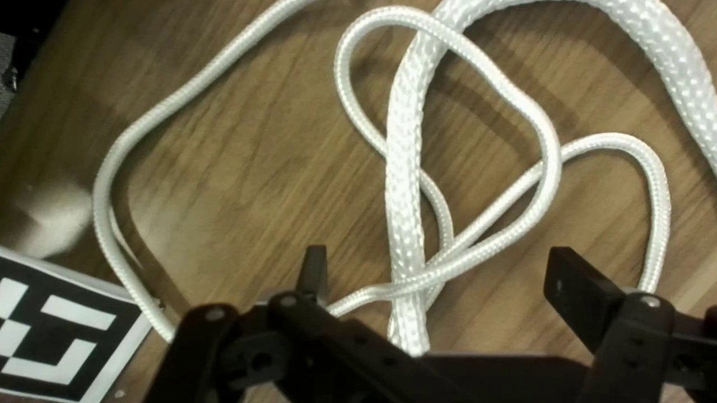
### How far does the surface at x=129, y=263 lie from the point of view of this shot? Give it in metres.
The surface at x=129, y=263 sits about 0.19 metres away.

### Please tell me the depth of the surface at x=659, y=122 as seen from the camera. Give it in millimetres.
175 millimetres from the camera.

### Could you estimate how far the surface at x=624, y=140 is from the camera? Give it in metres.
The depth is 0.17 metres.

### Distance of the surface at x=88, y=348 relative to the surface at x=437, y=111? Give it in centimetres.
They're about 19 centimetres apart.

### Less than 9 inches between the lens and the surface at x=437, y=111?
yep

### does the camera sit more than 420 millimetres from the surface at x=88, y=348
nope

